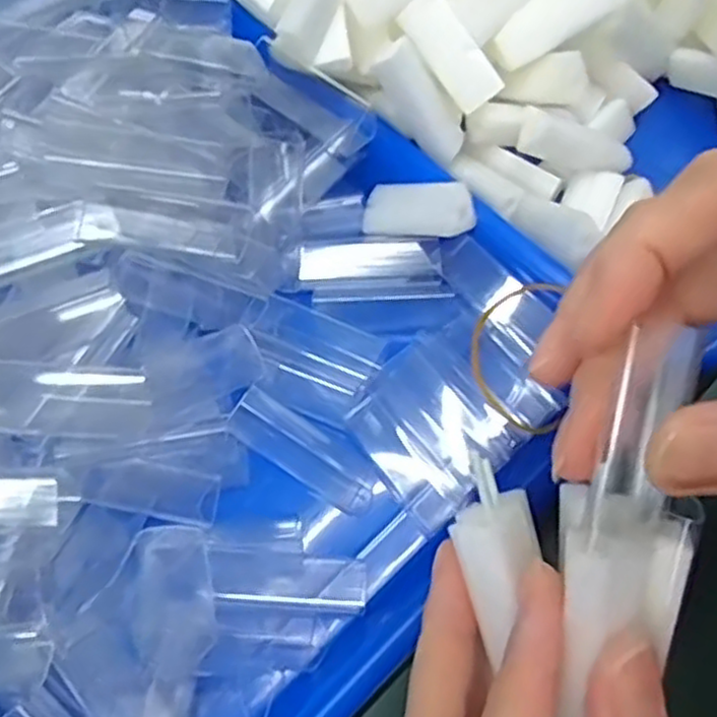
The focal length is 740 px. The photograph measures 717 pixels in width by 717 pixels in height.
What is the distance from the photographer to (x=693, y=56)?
31.0 centimetres

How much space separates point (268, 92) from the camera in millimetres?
288

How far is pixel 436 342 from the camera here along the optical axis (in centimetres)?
28.5

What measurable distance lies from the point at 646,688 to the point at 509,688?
3.0 centimetres

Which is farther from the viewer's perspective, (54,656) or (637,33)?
(637,33)

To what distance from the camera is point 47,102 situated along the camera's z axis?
0.872 ft

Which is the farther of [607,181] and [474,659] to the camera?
[607,181]

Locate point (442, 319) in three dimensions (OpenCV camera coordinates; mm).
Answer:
(32, -15, 283)

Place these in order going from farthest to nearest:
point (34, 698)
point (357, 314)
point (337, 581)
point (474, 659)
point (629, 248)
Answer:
point (357, 314)
point (337, 581)
point (34, 698)
point (474, 659)
point (629, 248)

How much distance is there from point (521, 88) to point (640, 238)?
0.163 m

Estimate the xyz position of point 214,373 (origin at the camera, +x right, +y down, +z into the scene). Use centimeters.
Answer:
(-5.2, 0.5, 27.0)

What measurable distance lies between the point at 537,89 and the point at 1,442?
238mm

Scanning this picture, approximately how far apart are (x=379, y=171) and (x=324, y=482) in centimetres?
12.7

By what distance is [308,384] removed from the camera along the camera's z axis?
273 millimetres

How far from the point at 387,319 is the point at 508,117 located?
0.095 metres

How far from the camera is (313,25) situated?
0.276 meters

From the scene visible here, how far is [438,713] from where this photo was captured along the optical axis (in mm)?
190

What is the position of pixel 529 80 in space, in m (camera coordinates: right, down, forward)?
(0.068, -0.110, 0.294)

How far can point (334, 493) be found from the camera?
0.268 m

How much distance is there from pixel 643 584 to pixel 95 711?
0.536 feet

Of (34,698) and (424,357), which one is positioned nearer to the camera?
(34,698)

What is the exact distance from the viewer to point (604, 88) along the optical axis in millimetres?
315

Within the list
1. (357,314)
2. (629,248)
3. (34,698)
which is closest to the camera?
(629,248)
